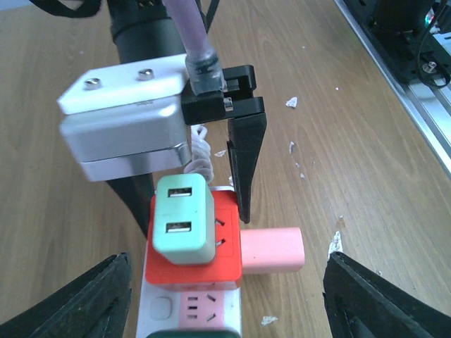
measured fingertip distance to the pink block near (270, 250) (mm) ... 92
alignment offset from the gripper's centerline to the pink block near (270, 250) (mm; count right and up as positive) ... (29, -52)
